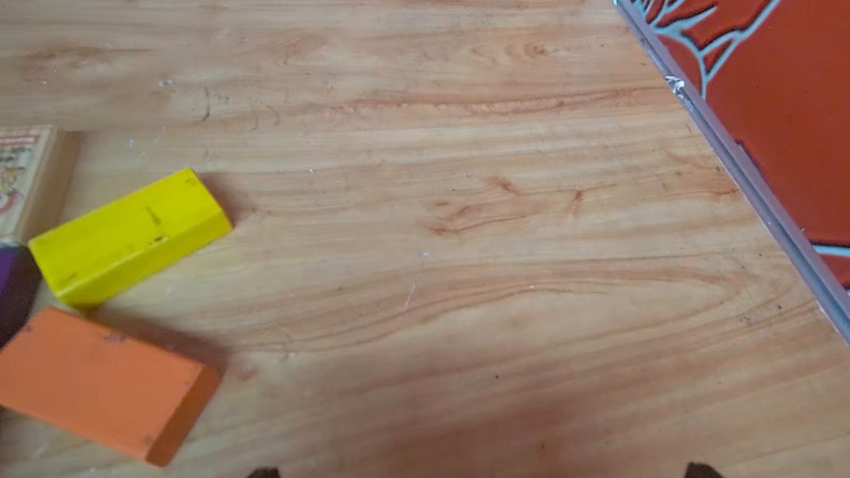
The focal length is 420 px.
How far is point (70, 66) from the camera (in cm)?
22.7
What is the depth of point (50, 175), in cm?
17.9
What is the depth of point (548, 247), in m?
0.206
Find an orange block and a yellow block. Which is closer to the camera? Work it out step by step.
Orange block: at (71, 374), depth ≈ 13.6 cm
Yellow block: at (108, 249), depth ≈ 16.1 cm
Comparison: 13.6 < 16.1
Closer to the camera: orange block
